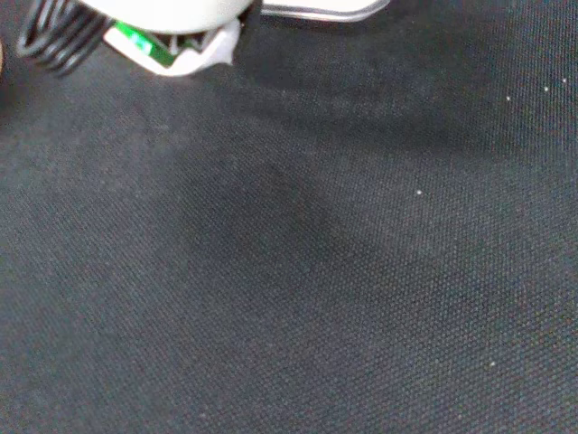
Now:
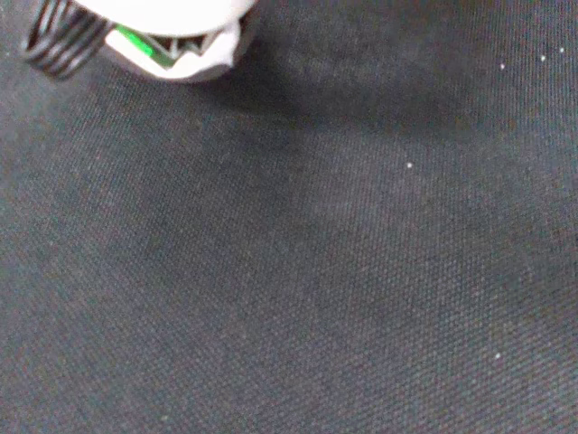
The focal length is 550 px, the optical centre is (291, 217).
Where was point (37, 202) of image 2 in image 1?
[100, 229]
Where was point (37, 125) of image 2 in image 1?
[100, 163]
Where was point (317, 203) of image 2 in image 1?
[336, 227]
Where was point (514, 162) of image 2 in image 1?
[516, 187]
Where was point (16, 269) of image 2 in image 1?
[84, 287]
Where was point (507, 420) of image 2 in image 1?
[500, 420]
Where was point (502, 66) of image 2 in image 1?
[508, 98]
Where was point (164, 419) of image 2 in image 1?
[204, 413]
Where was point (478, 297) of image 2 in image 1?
[478, 310]
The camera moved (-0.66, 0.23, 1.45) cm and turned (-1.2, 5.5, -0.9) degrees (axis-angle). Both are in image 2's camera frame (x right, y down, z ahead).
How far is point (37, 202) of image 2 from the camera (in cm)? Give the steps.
Match in image 1: (100, 229)
Lens distortion: small
Without the rotation = (100, 229) rotated by (1.2, -5.5, 0.9) degrees = (39, 214)
Disparity in y = 214 − 202 = 12 px
Pixels from centre = 214 − 217 = -3 px
Depth = (focal length × move down − pixels from centre × move ahead) ÷ disparity = (550 × 0.23 − (-3) × 1.45) ÷ 12 = (126.5 − (-4.35)) ÷ 12 = 130.85 ÷ 12 = 10.9 cm
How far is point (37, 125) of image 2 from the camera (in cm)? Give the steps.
Match in image 1: (100, 163)
Lens distortion: small
Without the rotation = (100, 163) rotated by (1.2, -5.5, 0.9) degrees = (39, 145)
Disparity in y = 145 − 125 = 20 px
Pixels from centre = 145 − 217 = -72 px
Depth = (focal length × move down − pixels from centre × move ahead) ÷ disparity = (550 × 0.23 − (-72) × 1.45) ÷ 20 = (126.5 − (-104.4)) ÷ 20 = 230.9 ÷ 20 = 11.5 cm
